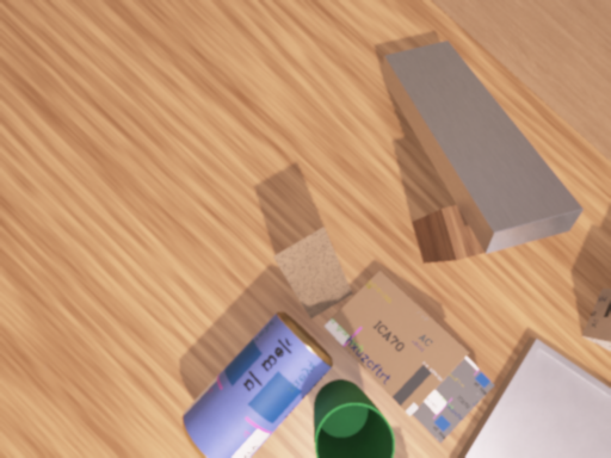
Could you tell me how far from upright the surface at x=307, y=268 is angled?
About 40 degrees.
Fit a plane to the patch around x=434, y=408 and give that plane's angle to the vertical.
About 90 degrees.
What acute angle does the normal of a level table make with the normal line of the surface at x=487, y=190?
About 31 degrees.
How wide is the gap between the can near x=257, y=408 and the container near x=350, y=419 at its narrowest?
About 0.011 m.
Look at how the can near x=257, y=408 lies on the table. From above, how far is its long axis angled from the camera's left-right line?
About 47 degrees.
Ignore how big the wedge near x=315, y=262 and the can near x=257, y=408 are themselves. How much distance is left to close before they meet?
About 0.011 m.
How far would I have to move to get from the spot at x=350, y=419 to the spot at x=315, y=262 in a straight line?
About 0.151 m.
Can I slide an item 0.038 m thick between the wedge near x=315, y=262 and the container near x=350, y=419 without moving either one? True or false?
True.
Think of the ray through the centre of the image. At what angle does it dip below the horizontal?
About 84 degrees.
